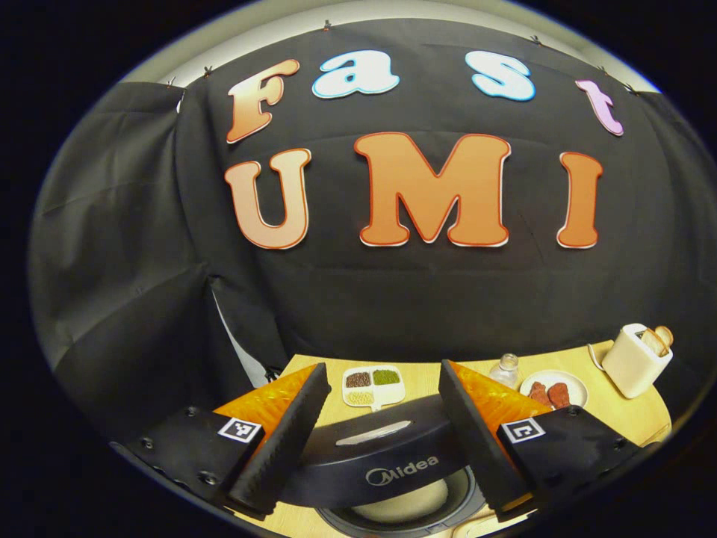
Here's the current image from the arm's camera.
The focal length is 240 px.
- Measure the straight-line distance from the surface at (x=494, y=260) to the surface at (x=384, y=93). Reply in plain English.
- The distance is about 55.8 cm.
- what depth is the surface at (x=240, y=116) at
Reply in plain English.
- Around 54.6 cm.
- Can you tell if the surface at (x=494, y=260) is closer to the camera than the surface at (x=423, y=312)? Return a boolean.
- True
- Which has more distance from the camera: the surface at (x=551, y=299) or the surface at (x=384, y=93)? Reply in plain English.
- The surface at (x=551, y=299) is the more distant one.
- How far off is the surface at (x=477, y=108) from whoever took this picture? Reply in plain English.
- Its depth is about 39.6 cm.
